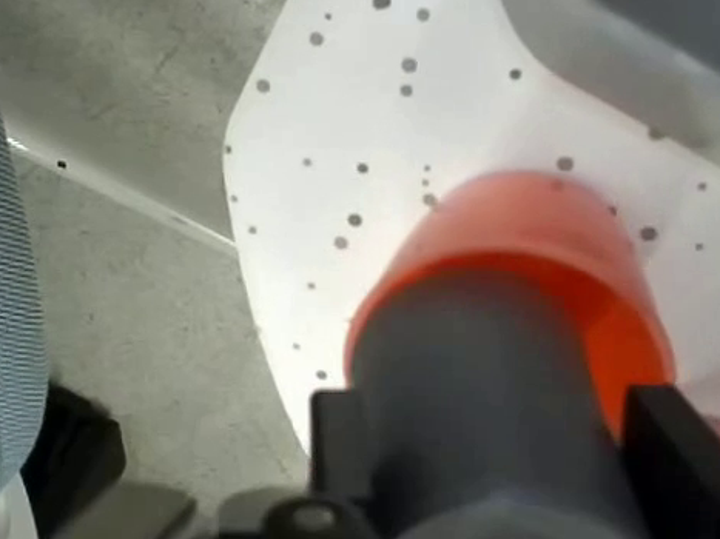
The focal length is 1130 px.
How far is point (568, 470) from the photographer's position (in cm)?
15.1

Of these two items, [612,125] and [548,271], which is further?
[612,125]

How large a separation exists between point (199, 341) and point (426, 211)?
74.1 centimetres

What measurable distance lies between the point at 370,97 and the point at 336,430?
0.10m

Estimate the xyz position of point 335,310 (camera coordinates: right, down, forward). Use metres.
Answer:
(-0.006, 0.009, 0.252)

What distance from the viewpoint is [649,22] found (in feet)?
0.69

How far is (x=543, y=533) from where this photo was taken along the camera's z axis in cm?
14.4

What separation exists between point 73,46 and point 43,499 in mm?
366

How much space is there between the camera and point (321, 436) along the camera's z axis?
145 mm

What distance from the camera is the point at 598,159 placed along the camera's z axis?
22.3cm

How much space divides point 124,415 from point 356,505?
0.92m

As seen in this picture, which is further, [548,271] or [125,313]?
[125,313]

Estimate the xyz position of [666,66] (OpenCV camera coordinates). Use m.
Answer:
(0.055, -0.036, 0.208)

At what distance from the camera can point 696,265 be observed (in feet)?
0.76

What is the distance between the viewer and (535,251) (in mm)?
196

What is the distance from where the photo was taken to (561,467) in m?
0.15

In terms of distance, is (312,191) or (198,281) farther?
(198,281)

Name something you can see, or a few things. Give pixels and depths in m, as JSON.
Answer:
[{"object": "orange cup", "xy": [517, 210], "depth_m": 0.212}]
